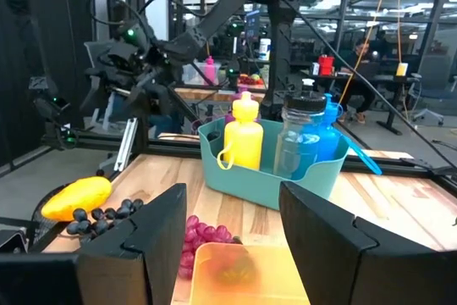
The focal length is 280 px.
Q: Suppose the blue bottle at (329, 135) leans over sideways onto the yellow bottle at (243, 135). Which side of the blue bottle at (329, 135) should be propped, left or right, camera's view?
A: Left.
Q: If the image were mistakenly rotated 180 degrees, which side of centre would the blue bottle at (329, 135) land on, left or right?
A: Left.
